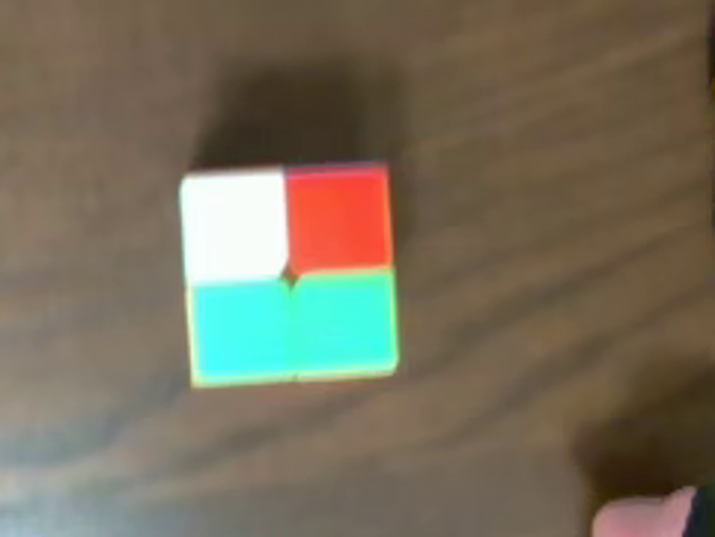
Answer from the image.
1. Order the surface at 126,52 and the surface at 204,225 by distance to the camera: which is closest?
It's the surface at 204,225.
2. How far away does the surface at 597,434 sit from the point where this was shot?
That's 0.302 m.
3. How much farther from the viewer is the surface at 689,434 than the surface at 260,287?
That's about 0.073 m.
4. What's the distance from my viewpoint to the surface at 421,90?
Approximately 0.287 m.
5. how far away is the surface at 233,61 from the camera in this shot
It's roughly 0.278 m from the lens.
